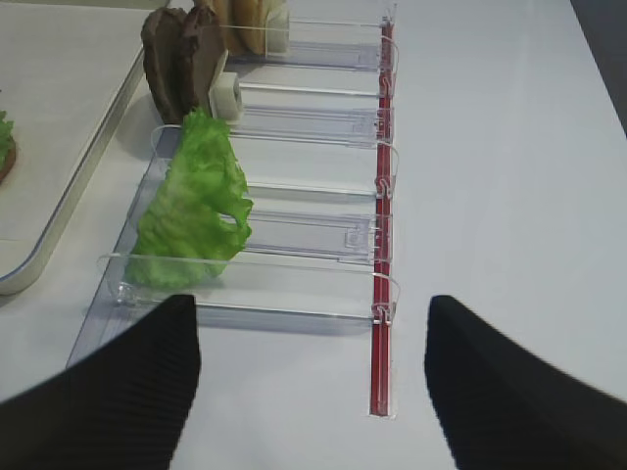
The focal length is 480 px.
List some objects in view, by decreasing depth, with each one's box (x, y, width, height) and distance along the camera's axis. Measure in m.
1. white tray: [0, 2, 146, 293], 0.444 m
2. green lettuce leaf: [0, 111, 14, 57], 0.376 m
3. dark brown bread slice: [0, 138, 17, 45], 0.371 m
4. dark brown bread slice: [177, 6, 49, 109], 0.344 m
5. dark brown bread slice: [141, 8, 45, 116], 0.341 m
6. green lettuce leaf: [125, 110, 128, 180], 0.285 m

